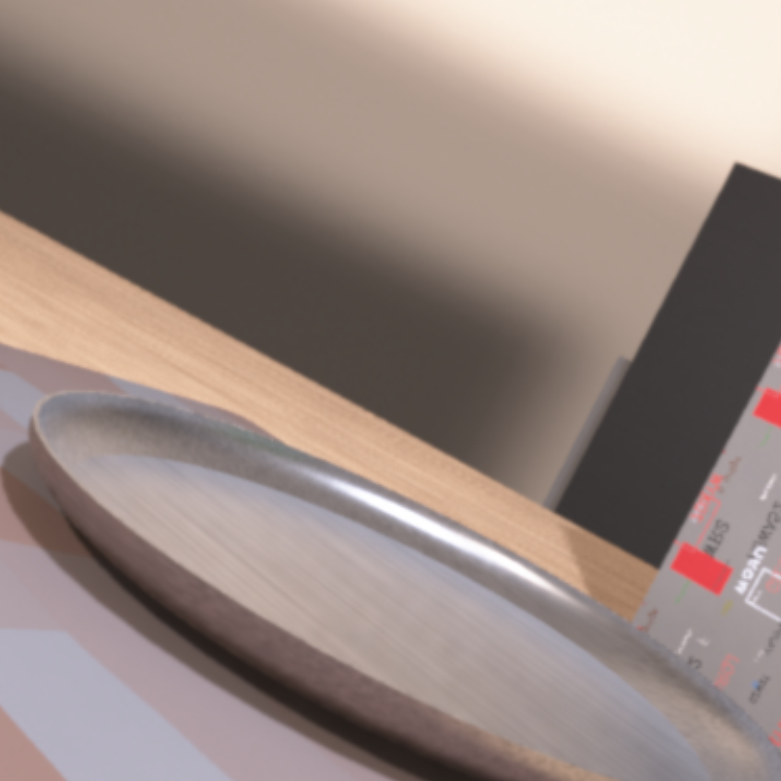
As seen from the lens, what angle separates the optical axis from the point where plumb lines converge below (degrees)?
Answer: 86
